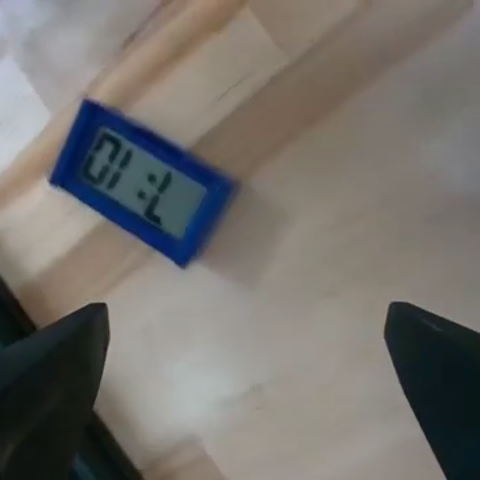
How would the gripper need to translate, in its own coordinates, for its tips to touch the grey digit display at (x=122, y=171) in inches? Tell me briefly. 1.7 inches left, 1.1 inches up and 2.3 inches forward, gripper frame.
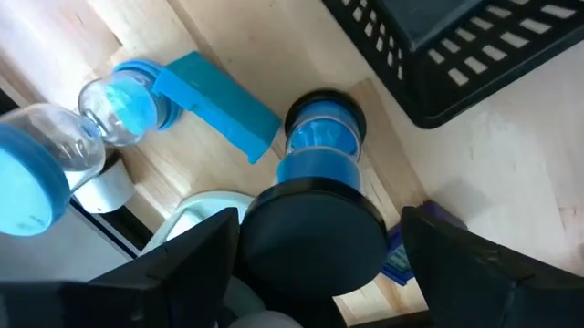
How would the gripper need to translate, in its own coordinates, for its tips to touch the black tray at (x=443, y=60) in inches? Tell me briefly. 2.0 inches right, 2.2 inches up and 1.3 inches forward, gripper frame.
